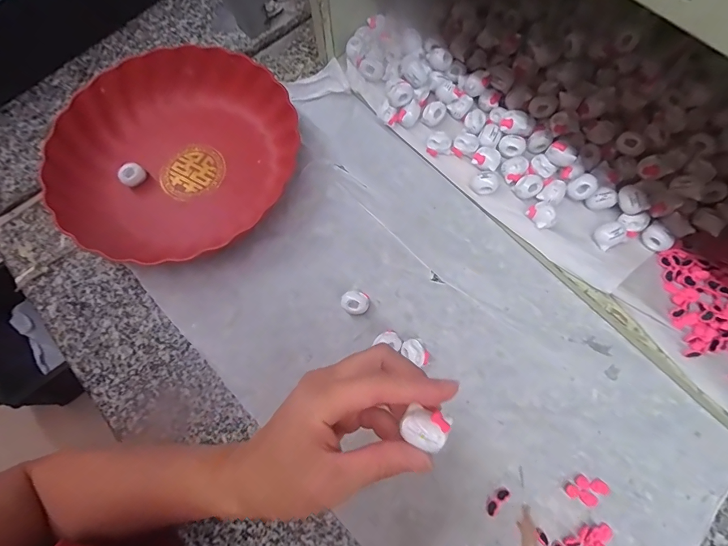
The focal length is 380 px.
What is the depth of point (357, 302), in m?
0.347
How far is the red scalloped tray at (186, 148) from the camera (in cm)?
39.8
